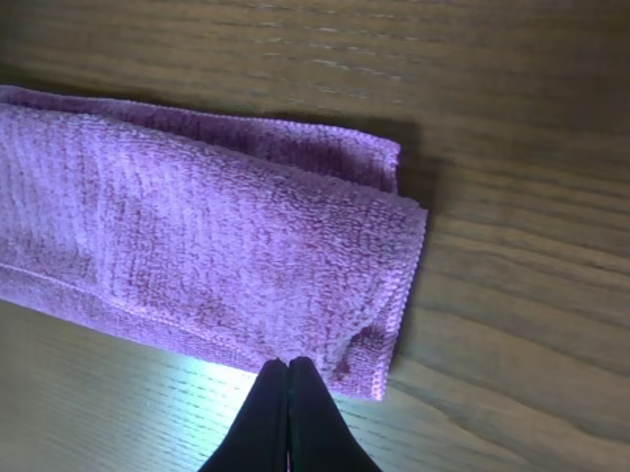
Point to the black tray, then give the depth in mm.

Not in the image.

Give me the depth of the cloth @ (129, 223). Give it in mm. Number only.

178

